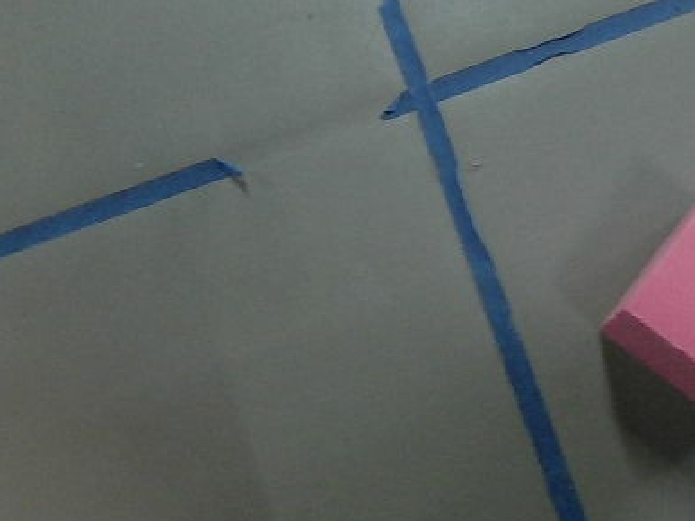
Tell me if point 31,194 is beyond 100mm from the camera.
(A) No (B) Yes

(B) Yes

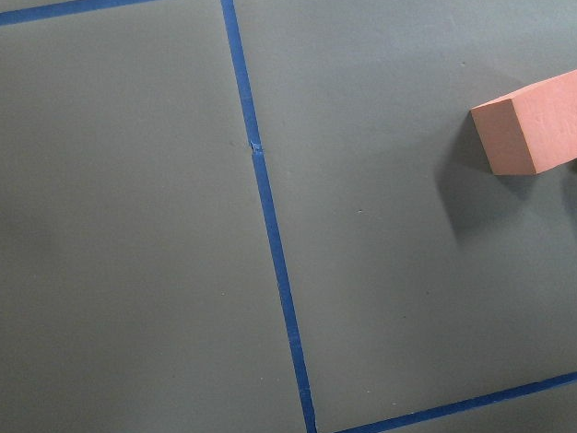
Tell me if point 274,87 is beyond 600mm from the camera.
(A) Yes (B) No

(B) No

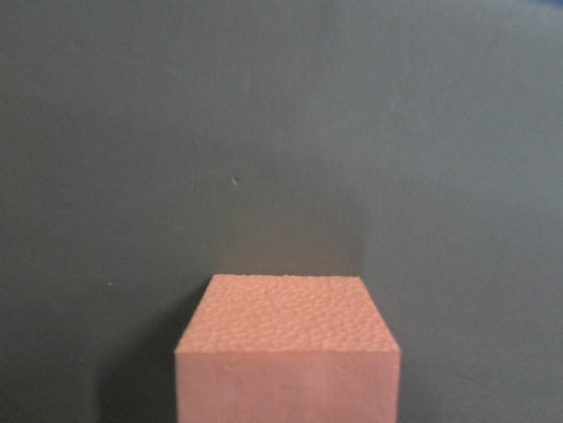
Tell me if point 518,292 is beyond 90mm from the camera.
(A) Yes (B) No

(A) Yes

